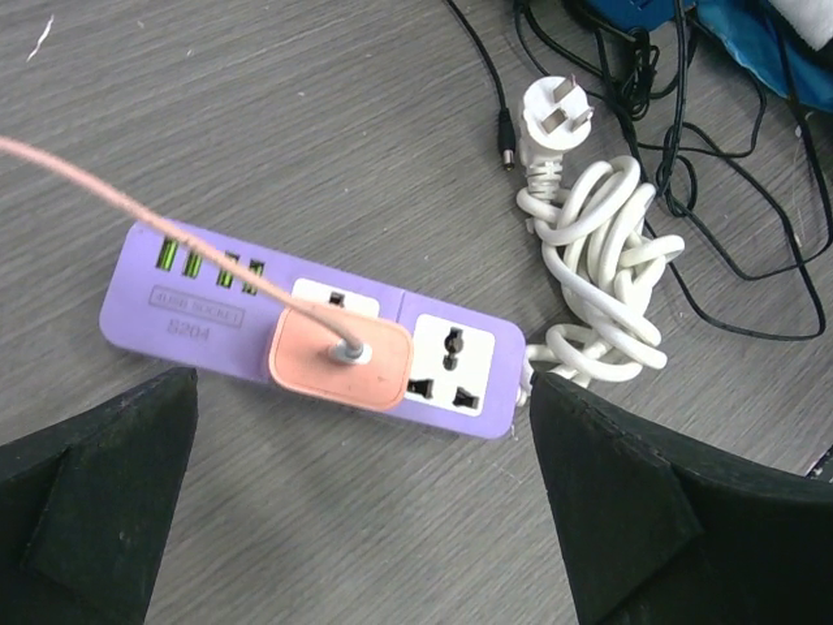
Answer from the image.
1. Pulling the purple power strip at (x=182, y=315) to centre it in the picture: is the trailing edge its left or right side?
[A] right
[B] left
B
2. Would at least one of these be false in the camera view: 'the purple power strip at (x=182, y=315) is left of the gripper', 'the gripper is right of the purple power strip at (x=182, y=315)'?
[A] yes
[B] no
B
